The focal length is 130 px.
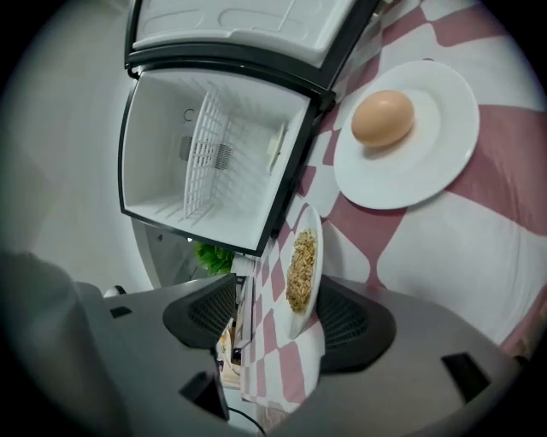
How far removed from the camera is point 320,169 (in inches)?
8.31

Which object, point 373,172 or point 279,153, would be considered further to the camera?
point 279,153

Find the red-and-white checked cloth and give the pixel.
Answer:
(445, 256)

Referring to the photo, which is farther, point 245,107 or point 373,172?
point 245,107

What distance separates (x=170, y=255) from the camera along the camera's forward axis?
10.866 ft

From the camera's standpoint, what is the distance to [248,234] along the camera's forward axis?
38.0 cm

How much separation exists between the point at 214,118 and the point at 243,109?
10.0cm

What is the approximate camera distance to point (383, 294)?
0.047 m

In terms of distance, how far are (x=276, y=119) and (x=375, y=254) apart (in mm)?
424

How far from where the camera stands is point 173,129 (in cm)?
34.2

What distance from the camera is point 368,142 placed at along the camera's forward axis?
8.7cm

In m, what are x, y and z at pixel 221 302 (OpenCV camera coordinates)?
(-0.034, 0.057, 0.071)

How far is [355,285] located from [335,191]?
0.123 meters

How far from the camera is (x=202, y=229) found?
12.88 inches

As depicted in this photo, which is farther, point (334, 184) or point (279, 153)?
point (279, 153)

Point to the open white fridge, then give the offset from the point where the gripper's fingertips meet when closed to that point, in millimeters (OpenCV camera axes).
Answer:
[214,154], offset (-200, -265, 302)

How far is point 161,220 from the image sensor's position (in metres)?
0.286

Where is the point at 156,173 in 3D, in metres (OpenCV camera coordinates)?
(-0.409, -0.142, 0.351)

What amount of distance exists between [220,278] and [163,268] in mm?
4594
